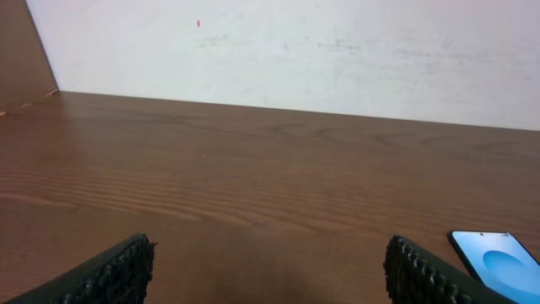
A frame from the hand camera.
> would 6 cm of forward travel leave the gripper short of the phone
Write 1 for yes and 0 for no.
1
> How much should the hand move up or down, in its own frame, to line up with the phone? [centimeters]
down: 15.9 cm
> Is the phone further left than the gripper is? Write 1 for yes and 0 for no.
0
